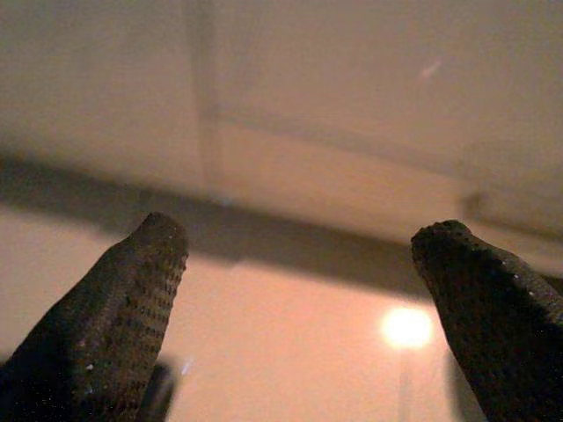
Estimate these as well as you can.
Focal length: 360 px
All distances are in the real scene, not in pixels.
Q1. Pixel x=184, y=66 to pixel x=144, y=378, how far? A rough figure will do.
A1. Around 0.29 meters.

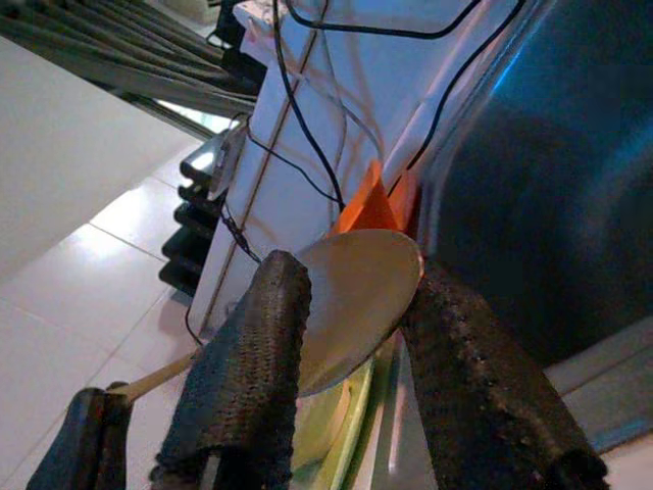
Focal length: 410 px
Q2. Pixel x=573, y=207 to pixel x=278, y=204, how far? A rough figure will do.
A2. Around 0.42 meters.

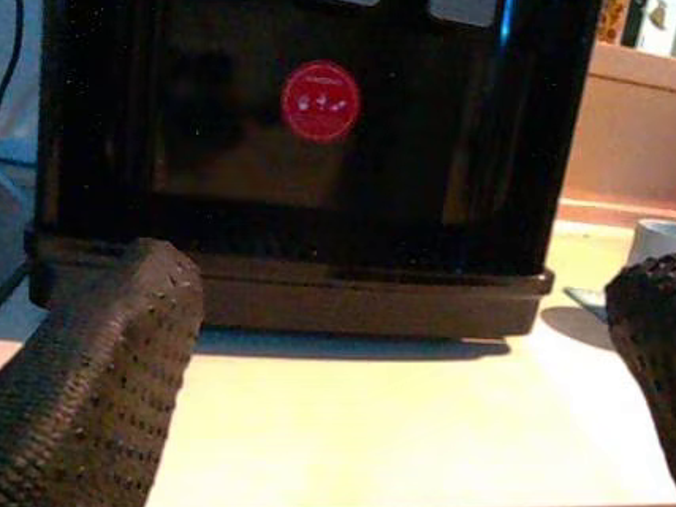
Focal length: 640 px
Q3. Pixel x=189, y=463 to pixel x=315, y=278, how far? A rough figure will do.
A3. Around 0.12 meters.

